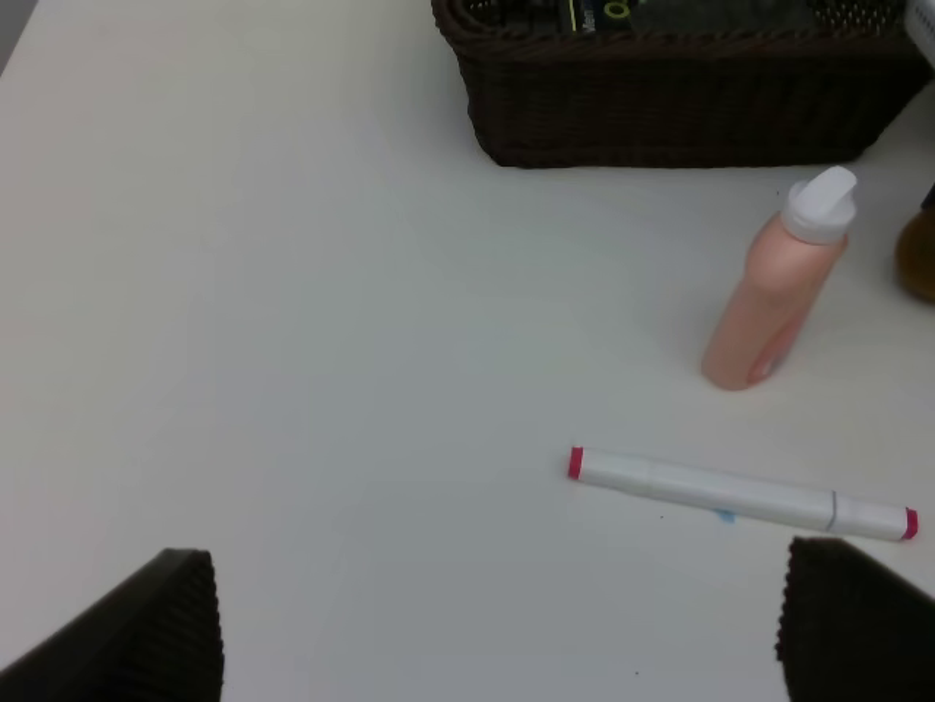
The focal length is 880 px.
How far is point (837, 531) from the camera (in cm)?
40.8
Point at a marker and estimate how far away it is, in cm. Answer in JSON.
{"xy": [738, 495], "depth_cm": 40.8}
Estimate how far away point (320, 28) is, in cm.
60.1
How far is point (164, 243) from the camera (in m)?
0.485
